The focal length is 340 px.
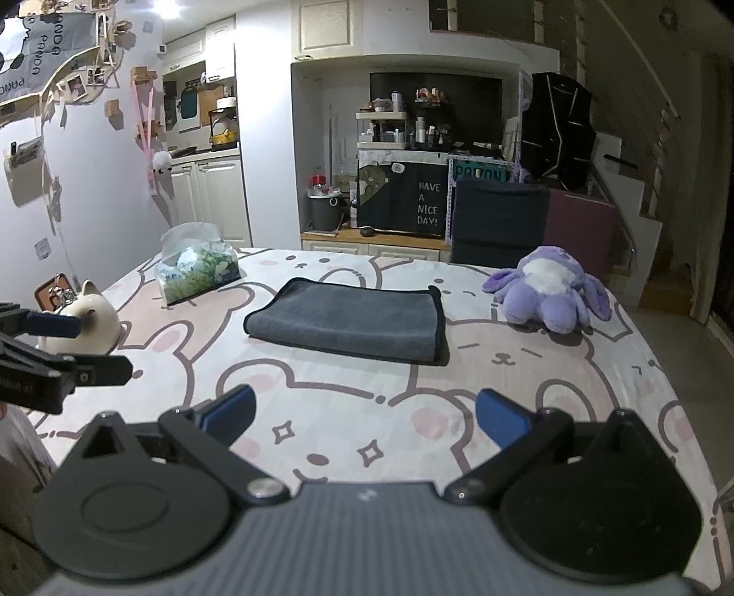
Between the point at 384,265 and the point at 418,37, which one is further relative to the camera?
the point at 418,37

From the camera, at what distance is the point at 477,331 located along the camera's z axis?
0.522 metres

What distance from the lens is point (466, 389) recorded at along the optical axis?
416mm

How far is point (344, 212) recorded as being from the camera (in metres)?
2.448

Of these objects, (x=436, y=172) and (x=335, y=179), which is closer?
(x=436, y=172)

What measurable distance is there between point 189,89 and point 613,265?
12.596 feet

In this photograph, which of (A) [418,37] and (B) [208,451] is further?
(A) [418,37]

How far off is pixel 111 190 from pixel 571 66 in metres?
2.389

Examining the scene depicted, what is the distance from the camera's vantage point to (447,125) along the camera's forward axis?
1.930 meters

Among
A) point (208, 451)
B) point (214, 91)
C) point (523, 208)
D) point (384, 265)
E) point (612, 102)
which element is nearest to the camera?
point (208, 451)

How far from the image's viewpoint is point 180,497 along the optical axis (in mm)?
48

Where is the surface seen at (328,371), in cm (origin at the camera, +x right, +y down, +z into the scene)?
(-5.2, 8.1, 45.2)

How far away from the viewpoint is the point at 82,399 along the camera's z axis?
1.217ft

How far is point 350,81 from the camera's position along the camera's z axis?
212.2cm

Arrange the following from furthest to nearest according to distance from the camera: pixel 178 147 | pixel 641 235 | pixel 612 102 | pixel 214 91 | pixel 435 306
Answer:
pixel 178 147 > pixel 214 91 > pixel 641 235 > pixel 612 102 > pixel 435 306

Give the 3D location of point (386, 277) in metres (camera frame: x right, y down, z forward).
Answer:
(0.039, -0.069, 0.684)

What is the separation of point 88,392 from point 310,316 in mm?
391

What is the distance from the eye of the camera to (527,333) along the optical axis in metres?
0.513

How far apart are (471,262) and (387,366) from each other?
1.003m

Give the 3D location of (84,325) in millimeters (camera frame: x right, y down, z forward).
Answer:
(-465, 23, 417)

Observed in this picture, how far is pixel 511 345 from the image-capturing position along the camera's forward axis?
48.8 cm

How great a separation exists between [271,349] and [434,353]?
23.5cm

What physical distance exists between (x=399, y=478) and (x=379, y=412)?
0.093 metres
